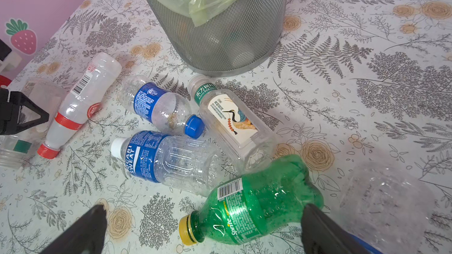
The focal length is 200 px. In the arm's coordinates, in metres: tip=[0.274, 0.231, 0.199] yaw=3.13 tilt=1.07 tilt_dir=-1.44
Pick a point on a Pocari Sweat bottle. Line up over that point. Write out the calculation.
Pocari Sweat bottle: at (165, 158)
Where the gripper would land: (234, 231)
Error right in the picture ≈ -0.079 m
Error up in the picture ≈ 0.074 m
Picture right, in the arm's axes = (cos(yaw), sin(yaw)) = (cos(3.13), sin(3.13)) = (-1.000, 0.012)
Picture up, in the arm's axes = (-sin(yaw), cos(yaw)) = (-0.012, -1.000)
Move = error right · picture right + error up · picture up = -0.079 · (-1.000, 0.012) + 0.074 · (-0.012, -1.000) = (0.078, -0.075) m
Target = tip + move = (0.274, 0.231) + (0.078, -0.075) = (0.352, 0.156) m
Length of the move = √(0.078² + (-0.075)²) = 0.108 m
Lined up already (within 0.02 m)? 0.108 ≥ 0.02, so no
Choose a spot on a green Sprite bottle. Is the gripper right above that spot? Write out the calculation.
Green Sprite bottle: at (255, 203)
Where the gripper would land: (234, 231)
Error right in the picture ≈ 0.024 m
Error up in the picture ≈ 0.021 m
Picture right, in the arm's axes = (cos(yaw), sin(yaw)) = (cos(3.13), sin(3.13)) = (-1.000, 0.012)
Picture up, in the arm's axes = (-sin(yaw), cos(yaw)) = (-0.012, -1.000)
Move = error right · picture right + error up · picture up = 0.024 · (-1.000, 0.012) + 0.021 · (-0.012, -1.000) = (-0.024, -0.021) m
Target = tip + move = (0.274, 0.231) + (-0.024, -0.021) = (0.250, 0.210) m
Length of the move = √((-0.024)² + (-0.021)²) = 0.032 m
Lined up (within 0.02 m)? 0.032 ≥ 0.02, so no
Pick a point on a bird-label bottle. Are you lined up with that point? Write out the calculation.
Bird-label bottle: at (231, 120)
Where the gripper would land: (234, 231)
Error right in the picture ≈ 0.007 m
Error up in the picture ≈ 0.110 m
Picture right, in the arm's axes = (cos(yaw), sin(yaw)) = (cos(3.13), sin(3.13)) = (-1.000, 0.012)
Picture up, in the arm's axes = (-sin(yaw), cos(yaw)) = (-0.012, -1.000)
Move = error right · picture right + error up · picture up = 0.007 · (-1.000, 0.012) + 0.110 · (-0.012, -1.000) = (-0.008, -0.110) m
Target = tip + move = (0.274, 0.231) + (-0.008, -0.110) = (0.266, 0.121) m
Length of the move = √((-0.008)² + (-0.110)²) = 0.110 m
Lined up (within 0.02 m)? 0.110 ≥ 0.02, so no
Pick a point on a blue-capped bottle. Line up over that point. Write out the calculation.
Blue-capped bottle: at (159, 108)
Where the gripper would land: (234, 231)
Error right in the picture ≈ -0.100 m
Error up in the picture ≈ 0.150 m
Picture right, in the arm's axes = (cos(yaw), sin(yaw)) = (cos(3.13), sin(3.13)) = (-1.000, 0.012)
Picture up, in the arm's axes = (-sin(yaw), cos(yaw)) = (-0.012, -1.000)
Move = error right · picture right + error up · picture up = -0.100 · (-1.000, 0.012) + 0.150 · (-0.012, -1.000) = (0.098, -0.151) m
Target = tip + move = (0.274, 0.231) + (0.098, -0.151) = (0.372, 0.080) m
Length of the move = √(0.098² + (-0.151)²) = 0.180 m
Lined up already (within 0.02 m)? 0.180 ≥ 0.02, so no
